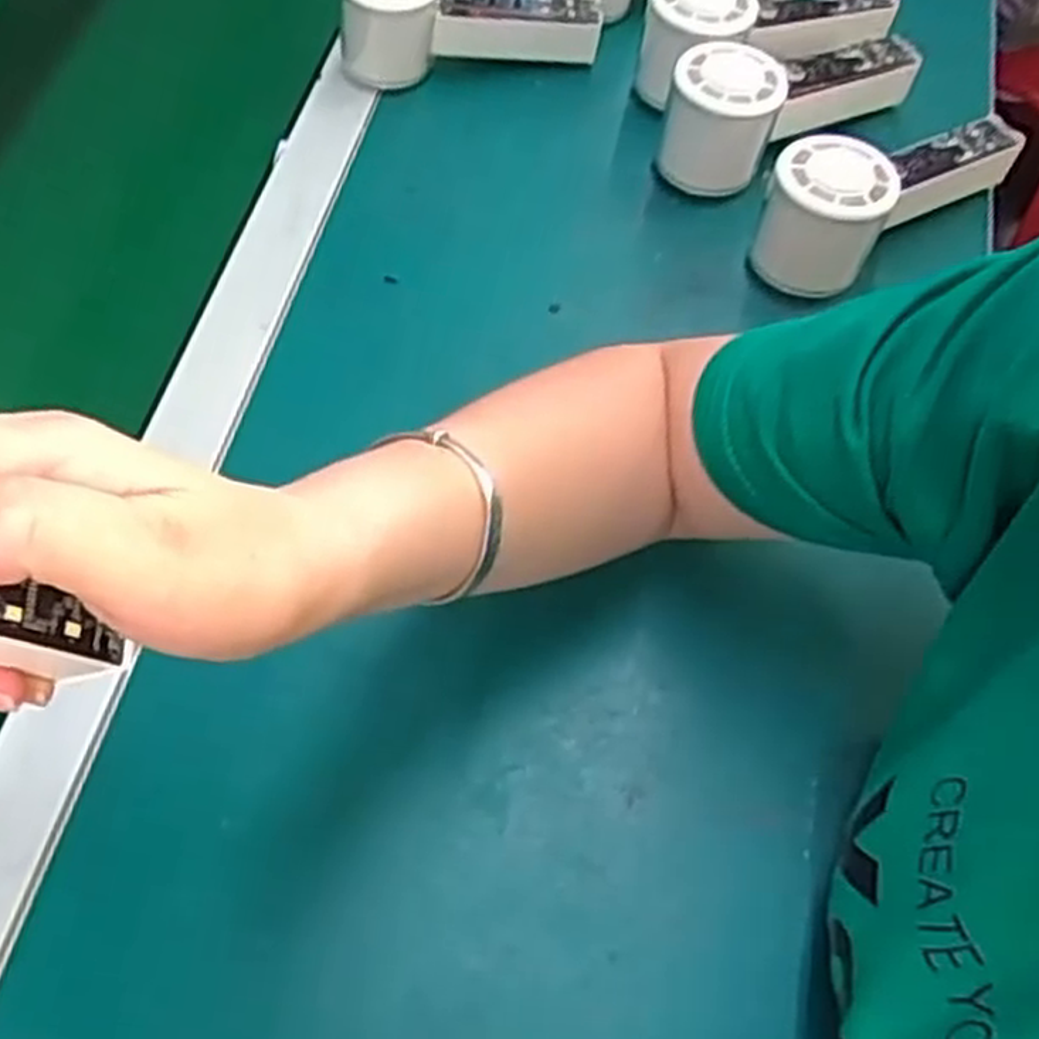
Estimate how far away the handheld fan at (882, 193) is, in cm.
53.5
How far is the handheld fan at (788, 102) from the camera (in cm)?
57.0
